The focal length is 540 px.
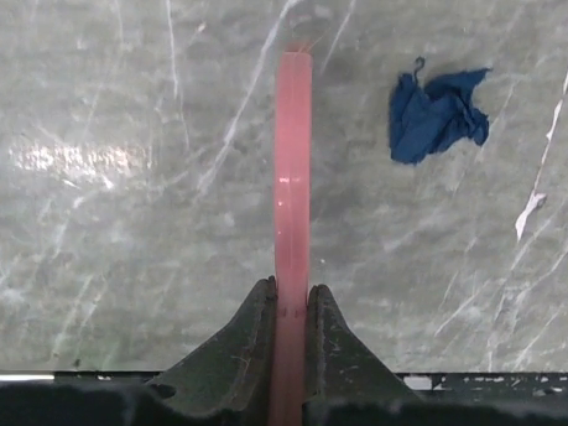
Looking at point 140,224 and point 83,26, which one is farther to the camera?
point 140,224

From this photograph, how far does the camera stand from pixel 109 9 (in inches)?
9.97

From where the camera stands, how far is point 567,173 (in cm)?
31.5

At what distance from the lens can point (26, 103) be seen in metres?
0.264

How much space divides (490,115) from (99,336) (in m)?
0.257

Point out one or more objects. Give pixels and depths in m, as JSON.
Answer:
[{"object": "navy scrap", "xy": [436, 115], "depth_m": 0.275}, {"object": "brush", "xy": [292, 165], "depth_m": 0.146}]

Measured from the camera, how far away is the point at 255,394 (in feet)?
0.250

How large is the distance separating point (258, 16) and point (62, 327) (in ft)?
0.664

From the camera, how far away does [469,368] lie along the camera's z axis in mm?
361

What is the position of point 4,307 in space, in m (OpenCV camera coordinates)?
(-0.153, 0.052, 0.302)

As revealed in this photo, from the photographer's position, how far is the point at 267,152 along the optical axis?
28.8 centimetres

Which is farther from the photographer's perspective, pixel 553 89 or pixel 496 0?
pixel 553 89

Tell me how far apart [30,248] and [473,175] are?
0.817ft

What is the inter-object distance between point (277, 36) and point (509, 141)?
0.477ft

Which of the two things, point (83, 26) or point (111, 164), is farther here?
point (111, 164)

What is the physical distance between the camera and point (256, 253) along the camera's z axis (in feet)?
1.011

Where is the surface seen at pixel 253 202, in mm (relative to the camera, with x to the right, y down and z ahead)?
(-16, -6, 297)

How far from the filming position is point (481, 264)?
13.03 inches
